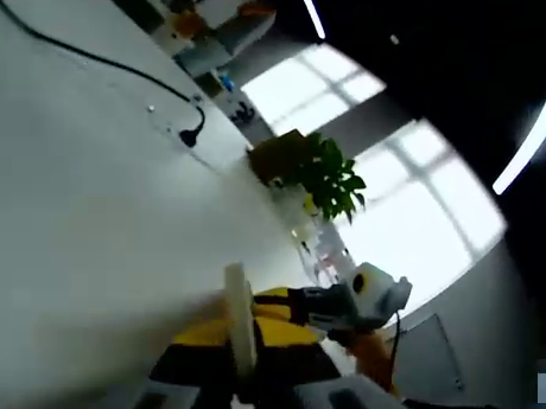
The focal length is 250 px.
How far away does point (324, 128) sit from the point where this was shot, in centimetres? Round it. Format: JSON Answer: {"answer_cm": 312}
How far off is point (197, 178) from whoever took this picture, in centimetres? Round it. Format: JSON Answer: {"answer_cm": 38}
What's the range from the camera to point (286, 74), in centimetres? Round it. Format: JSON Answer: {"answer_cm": 376}
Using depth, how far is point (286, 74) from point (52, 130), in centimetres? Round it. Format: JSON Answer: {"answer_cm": 423}
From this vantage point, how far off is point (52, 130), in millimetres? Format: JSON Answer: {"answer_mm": 133}
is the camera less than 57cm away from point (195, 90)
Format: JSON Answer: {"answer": false}
